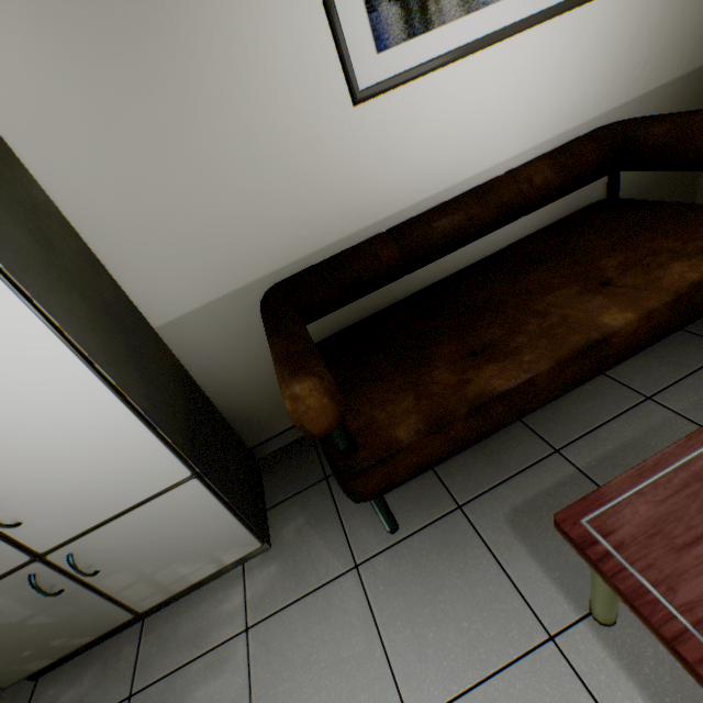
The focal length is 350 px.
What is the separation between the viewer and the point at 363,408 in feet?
4.56

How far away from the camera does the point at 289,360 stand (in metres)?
1.06

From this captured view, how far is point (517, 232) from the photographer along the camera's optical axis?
81.0 inches

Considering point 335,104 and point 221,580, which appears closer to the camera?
point 335,104

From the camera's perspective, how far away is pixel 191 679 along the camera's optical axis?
1349 millimetres

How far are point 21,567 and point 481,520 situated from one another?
1.71m

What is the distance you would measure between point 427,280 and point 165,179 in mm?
1360

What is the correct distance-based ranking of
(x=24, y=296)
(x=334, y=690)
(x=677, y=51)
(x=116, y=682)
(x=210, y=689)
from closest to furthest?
1. (x=24, y=296)
2. (x=334, y=690)
3. (x=210, y=689)
4. (x=116, y=682)
5. (x=677, y=51)

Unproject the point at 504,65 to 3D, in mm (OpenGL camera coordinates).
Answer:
(712, 1330, -1634)

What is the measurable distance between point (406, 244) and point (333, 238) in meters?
0.36

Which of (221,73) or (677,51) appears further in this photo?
(677,51)

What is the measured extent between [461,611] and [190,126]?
205cm

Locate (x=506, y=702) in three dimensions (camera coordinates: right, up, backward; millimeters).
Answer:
(449, -1014, -1016)

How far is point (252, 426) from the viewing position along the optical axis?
2.08 m

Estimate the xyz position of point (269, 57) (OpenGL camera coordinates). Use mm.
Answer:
(-316, 1135, -1357)

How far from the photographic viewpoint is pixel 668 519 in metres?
0.78

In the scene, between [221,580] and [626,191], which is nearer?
[221,580]

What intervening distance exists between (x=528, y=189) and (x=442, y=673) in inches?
79.7

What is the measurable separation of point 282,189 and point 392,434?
1.16 m

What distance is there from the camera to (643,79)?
74.0 inches

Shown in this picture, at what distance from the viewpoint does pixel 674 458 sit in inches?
34.5

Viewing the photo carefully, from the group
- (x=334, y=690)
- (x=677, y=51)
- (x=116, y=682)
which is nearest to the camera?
(x=334, y=690)

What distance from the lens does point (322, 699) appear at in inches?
45.9
